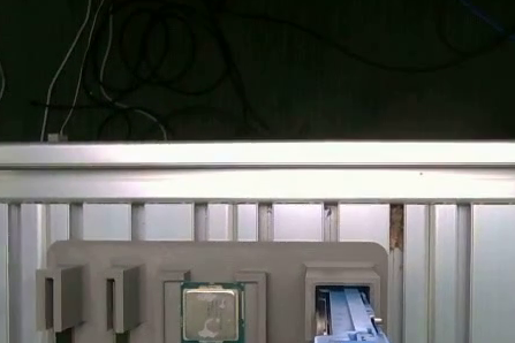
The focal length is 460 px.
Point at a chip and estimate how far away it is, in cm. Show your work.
Position in the image: (212, 315)
Edges: (180, 315), (243, 315)
Span in the image = 243 − 180 = 63 px
True span ≈ 3.7 cm
Distance from the camera = focal length × true span / span in the image = 460 × 3.7 / 63 = 27.0 cm
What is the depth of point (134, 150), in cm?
28.1
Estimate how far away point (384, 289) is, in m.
0.272
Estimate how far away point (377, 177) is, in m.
0.276
